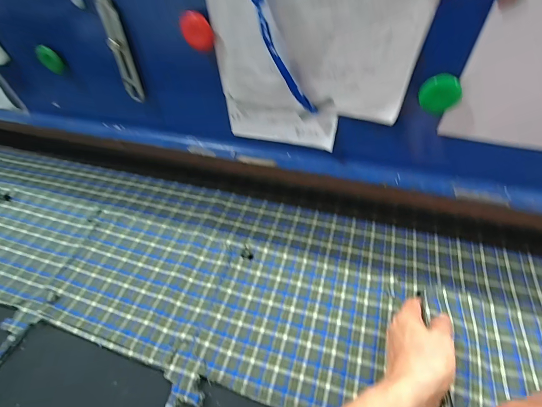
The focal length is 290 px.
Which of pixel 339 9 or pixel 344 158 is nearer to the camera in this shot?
pixel 339 9

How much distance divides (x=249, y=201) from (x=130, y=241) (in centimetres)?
22.0

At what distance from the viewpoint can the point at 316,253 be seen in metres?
0.47

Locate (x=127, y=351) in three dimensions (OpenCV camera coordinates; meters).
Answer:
(-0.193, 0.199, 0.391)

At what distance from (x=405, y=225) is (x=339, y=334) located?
216mm

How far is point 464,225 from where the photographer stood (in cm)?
48.2

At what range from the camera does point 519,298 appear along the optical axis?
40.2 cm

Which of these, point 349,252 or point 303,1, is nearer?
point 303,1

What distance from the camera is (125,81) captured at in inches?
17.18

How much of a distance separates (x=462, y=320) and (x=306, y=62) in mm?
371

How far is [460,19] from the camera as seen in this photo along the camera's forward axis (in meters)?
0.27

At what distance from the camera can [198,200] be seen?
0.56 m

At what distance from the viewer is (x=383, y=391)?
28.0cm

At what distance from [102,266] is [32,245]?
15.4 centimetres

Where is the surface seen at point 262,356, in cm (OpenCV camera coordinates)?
(-1.1, 19.7, 37.7)

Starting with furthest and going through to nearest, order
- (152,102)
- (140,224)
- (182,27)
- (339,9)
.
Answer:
(140,224), (152,102), (182,27), (339,9)

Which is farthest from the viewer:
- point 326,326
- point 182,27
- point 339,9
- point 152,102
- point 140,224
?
point 140,224

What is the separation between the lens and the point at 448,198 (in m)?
0.39

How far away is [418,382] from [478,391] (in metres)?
0.12

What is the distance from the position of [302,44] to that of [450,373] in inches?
14.42

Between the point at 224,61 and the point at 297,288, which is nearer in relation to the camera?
the point at 224,61

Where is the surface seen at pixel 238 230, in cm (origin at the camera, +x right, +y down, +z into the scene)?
(-5.6, 4.7, 50.5)

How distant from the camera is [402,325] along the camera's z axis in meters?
0.34
